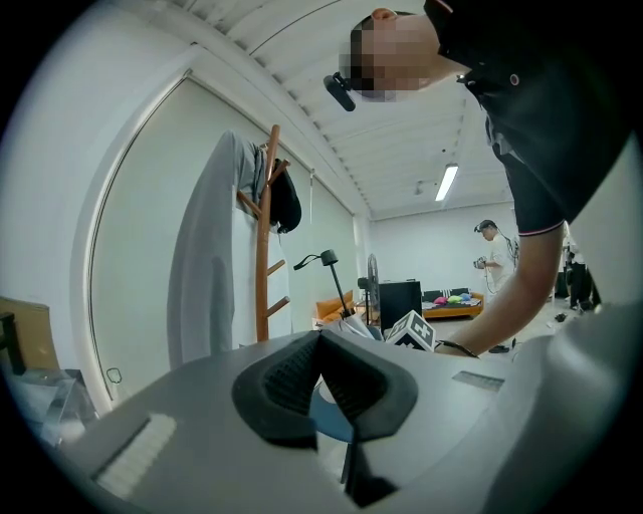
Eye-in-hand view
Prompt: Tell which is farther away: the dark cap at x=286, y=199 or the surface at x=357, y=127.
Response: the surface at x=357, y=127

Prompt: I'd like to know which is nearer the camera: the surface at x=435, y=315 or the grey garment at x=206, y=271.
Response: the grey garment at x=206, y=271

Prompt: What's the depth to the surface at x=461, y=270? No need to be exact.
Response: 2.9 m

